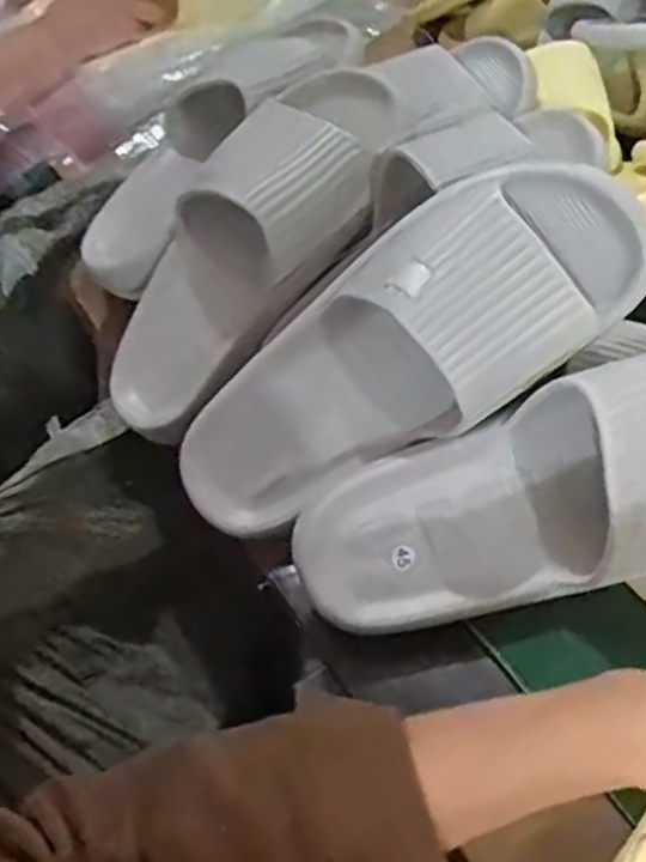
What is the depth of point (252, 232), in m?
0.49
